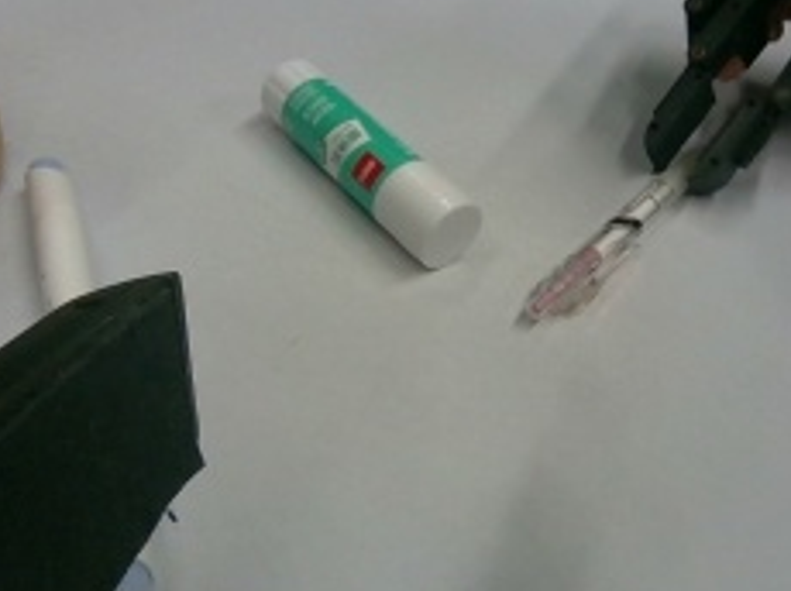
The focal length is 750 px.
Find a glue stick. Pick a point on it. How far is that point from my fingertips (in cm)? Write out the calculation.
Where the fingertips would meet: pixel (551, 325), depth ≈ 11.4 cm
Glue stick: pixel (421, 207), depth ≈ 23.2 cm
Forward = object depth - fingertip depth = 23.2 - 11.4 = 11.8 cm
Right of the fingertips ≈ -3.0 cm
Down from the fingertips ≈ -2.9 cm
Straight-line distance = sqrt(forward^2 + right^2 + down^2) = sqrt(11.8^2 + (-3.0)^2 + (-2.9)^2) = 12.5 cm
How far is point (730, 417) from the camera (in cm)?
22.5
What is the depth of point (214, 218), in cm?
24.1
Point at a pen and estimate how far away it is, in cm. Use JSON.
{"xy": [565, 290], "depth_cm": 24.5}
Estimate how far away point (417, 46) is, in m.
0.35
